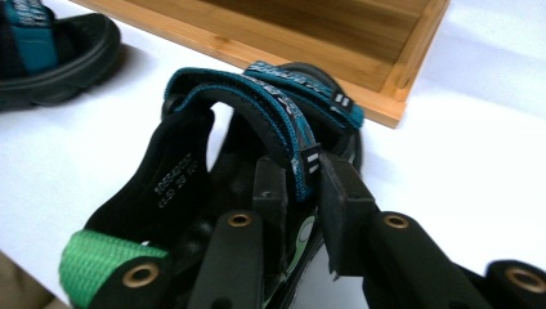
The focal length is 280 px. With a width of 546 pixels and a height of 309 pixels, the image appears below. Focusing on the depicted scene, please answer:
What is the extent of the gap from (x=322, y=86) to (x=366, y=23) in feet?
0.556

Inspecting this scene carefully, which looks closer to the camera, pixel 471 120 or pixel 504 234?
pixel 504 234

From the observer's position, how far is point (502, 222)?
0.161 m

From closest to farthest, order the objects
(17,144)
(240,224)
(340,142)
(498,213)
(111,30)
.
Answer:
(240,224) → (340,142) → (498,213) → (17,144) → (111,30)

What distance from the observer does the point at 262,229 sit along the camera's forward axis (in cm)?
6.5

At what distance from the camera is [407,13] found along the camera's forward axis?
0.288 m

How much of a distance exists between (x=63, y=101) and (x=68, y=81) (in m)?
0.018

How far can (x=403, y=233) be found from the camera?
6.3 centimetres

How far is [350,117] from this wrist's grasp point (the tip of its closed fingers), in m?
0.055

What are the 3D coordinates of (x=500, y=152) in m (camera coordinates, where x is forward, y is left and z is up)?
(0.190, -0.156, 0.001)

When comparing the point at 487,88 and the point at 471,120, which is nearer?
the point at 471,120

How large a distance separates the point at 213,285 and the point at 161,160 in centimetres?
6.4

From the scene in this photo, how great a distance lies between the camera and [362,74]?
23.1cm

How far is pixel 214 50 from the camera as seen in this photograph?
0.797 ft

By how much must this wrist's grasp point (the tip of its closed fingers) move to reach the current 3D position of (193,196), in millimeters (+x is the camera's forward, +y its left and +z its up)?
(13, 44, -12)

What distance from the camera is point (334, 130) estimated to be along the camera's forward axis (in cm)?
14.3

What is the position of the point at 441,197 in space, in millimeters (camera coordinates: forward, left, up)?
(170, -103, -27)

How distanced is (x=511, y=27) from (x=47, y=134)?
427 millimetres

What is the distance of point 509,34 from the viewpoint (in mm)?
274

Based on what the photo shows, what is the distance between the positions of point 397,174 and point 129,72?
0.225 metres

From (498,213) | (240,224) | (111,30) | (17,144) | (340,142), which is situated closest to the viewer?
(240,224)

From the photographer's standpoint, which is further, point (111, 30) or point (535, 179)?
point (111, 30)

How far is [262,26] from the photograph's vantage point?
0.271 m

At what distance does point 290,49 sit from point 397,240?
220 mm

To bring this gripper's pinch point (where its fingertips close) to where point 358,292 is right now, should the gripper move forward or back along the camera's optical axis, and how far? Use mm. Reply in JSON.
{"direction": "forward", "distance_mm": 27}

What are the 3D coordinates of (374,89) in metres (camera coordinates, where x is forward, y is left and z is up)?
(0.219, -0.080, 0.051)

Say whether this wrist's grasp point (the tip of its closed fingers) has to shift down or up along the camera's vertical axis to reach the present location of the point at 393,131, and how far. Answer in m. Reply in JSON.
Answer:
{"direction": "up", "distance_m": 0.023}
